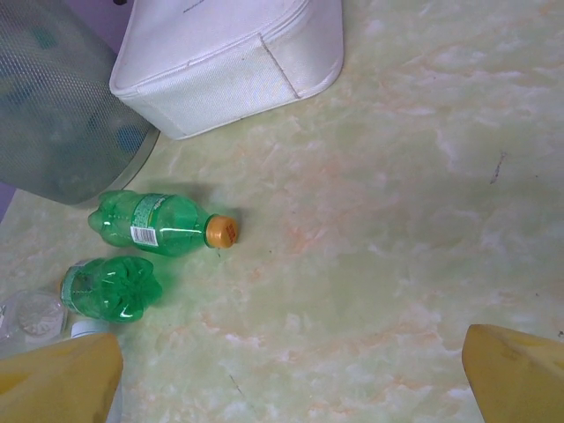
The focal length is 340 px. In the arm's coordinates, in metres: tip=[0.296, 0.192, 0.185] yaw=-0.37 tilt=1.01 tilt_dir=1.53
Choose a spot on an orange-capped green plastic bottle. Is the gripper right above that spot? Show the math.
Orange-capped green plastic bottle: pixel (161, 224)
Spot straight below the gripper: (409, 372)
Offset right in the image: about -0.186 m
Offset up in the image: about 0.131 m
Image right, in the arm's axes = (cos(yaw), sin(yaw)) = (cos(-0.37), sin(-0.37)) = (0.932, -0.362)
Image up, in the arm's axes = (-sin(yaw), cos(yaw)) = (0.362, 0.932)
Move = offset right * image right + offset up * image up = -0.186 * (0.932, -0.362) + 0.131 * (0.362, 0.932) = (-0.126, 0.189) m
Goal = tip + move = (0.296, 0.192) + (-0.126, 0.189) = (0.170, 0.381) m
Length of the move = sqrt((-0.126)^2 + 0.189^2) = 0.227 m
Lined up (within 0.02 m)? 0.227 >= 0.02, so no
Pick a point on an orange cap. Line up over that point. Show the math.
Orange cap: pixel (222, 231)
Spot straight below the gripper: (409, 372)
Offset right in the image: about -0.134 m
Offset up in the image: about 0.121 m
Image right, in the arm's axes = (cos(yaw), sin(yaw)) = (cos(-0.37), sin(-0.37)) = (0.932, -0.362)
Image up, in the arm's axes = (-sin(yaw), cos(yaw)) = (0.362, 0.932)
Move = offset right * image right + offset up * image up = -0.134 * (0.932, -0.362) + 0.121 * (0.362, 0.932) = (-0.081, 0.161) m
Goal = tip + move = (0.296, 0.192) + (-0.081, 0.161) = (0.215, 0.353) m
Length of the move = sqrt((-0.081)^2 + 0.161^2) = 0.180 m
Already lined up (within 0.02 m)? 0.180 >= 0.02, so no
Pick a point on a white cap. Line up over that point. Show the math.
White cap: pixel (89, 326)
Spot straight below the gripper: (409, 372)
Offset right in the image: about -0.288 m
Offset up in the image: about 0.052 m
Image right, in the arm's axes = (cos(yaw), sin(yaw)) = (cos(-0.37), sin(-0.37)) = (0.932, -0.362)
Image up, in the arm's axes = (-sin(yaw), cos(yaw)) = (0.362, 0.932)
Move = offset right * image right + offset up * image up = -0.288 * (0.932, -0.362) + 0.052 * (0.362, 0.932) = (-0.250, 0.153) m
Goal = tip + move = (0.296, 0.192) + (-0.250, 0.153) = (0.046, 0.345) m
Length of the move = sqrt((-0.250)^2 + 0.153^2) = 0.293 m
Already lined up (within 0.02 m)? 0.293 >= 0.02, so no
